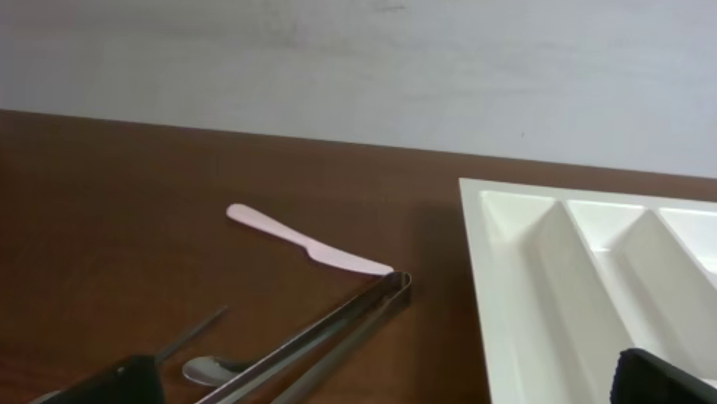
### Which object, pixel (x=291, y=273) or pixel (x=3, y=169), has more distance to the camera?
pixel (x=3, y=169)

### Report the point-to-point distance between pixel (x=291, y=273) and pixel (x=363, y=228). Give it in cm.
9.4

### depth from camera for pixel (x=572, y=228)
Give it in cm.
37.8

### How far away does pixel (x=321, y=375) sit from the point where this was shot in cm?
29.8

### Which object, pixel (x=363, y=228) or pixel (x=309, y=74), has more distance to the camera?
pixel (x=309, y=74)

